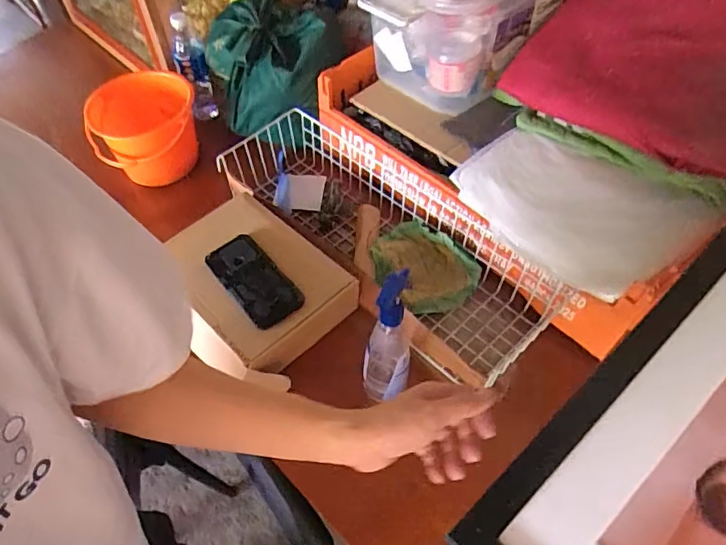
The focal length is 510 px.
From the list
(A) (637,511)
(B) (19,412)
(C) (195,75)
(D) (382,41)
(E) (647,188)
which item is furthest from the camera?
(C) (195,75)

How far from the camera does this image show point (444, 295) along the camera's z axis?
2.639ft

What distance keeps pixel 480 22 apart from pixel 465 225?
28.3cm

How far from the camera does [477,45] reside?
2.694ft

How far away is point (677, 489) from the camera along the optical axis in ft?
1.302

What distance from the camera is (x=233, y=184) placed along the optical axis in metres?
0.851

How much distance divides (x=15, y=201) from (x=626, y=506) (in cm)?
44.3

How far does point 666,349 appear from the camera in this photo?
17.91 inches

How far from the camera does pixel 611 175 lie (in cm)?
75.9

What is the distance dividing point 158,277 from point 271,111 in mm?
620

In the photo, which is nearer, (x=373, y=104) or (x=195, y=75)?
(x=373, y=104)

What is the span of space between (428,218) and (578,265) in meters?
0.244

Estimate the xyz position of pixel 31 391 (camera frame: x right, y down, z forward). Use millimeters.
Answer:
(-183, 66, 260)

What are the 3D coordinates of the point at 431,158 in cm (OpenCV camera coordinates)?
(10.5, -17.8, 84.4)

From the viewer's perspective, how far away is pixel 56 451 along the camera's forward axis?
0.950 feet

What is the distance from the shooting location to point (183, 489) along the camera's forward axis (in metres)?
1.292

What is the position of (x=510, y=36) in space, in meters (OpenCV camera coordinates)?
(0.216, -0.350, 0.830)

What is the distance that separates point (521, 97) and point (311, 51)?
1.142 feet

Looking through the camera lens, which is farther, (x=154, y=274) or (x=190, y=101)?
(x=190, y=101)

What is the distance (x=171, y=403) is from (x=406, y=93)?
2.215 feet

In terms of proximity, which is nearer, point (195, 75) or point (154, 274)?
point (154, 274)

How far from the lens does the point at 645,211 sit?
70.9 cm

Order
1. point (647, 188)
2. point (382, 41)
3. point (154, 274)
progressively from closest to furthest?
point (154, 274) → point (647, 188) → point (382, 41)
